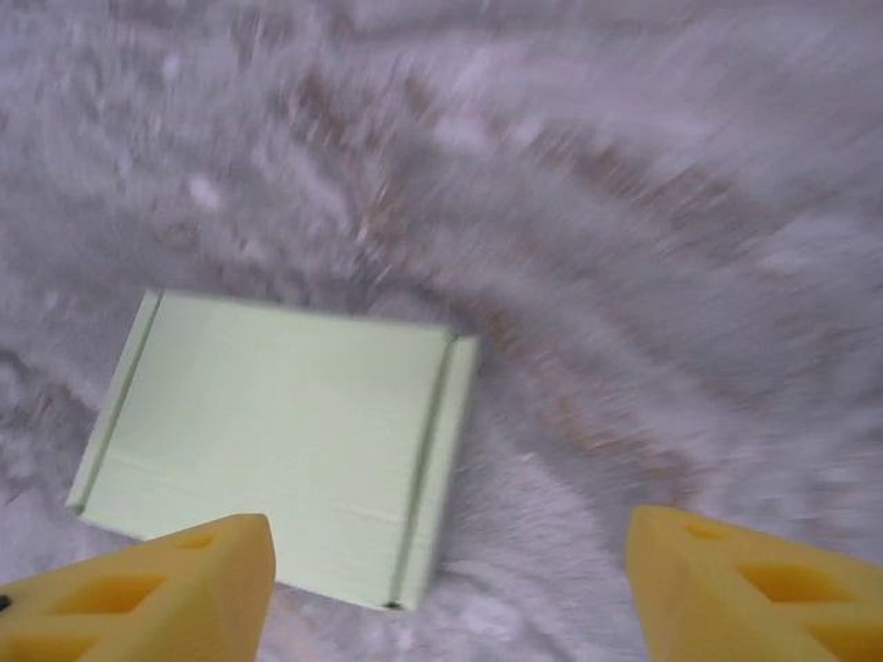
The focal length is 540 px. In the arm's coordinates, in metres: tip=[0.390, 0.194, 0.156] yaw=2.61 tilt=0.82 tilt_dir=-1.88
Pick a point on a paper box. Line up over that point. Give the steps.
Paper box: at (308, 419)
Going straight down, the gripper lands at: (529, 531)
Error right in the picture: about -0.080 m
Error up in the picture: about 0.043 m
Picture right, in the arm's axes = (cos(yaw), sin(yaw)) = (cos(2.61), sin(2.61)) = (-0.862, 0.507)
Picture up, in the arm's axes = (-sin(yaw), cos(yaw)) = (-0.507, -0.862)
Move = error right * picture right + error up * picture up = -0.080 * (-0.862, 0.507) + 0.043 * (-0.507, -0.862) = (0.047, -0.078) m
Target = tip + move = (0.390, 0.194) + (0.047, -0.078) = (0.437, 0.116) m
Distance to move = sqrt(0.047^2 + (-0.078)^2) = 0.091 m
Lined up before the move (within 0.02 m)? 0.091 >= 0.02, so no
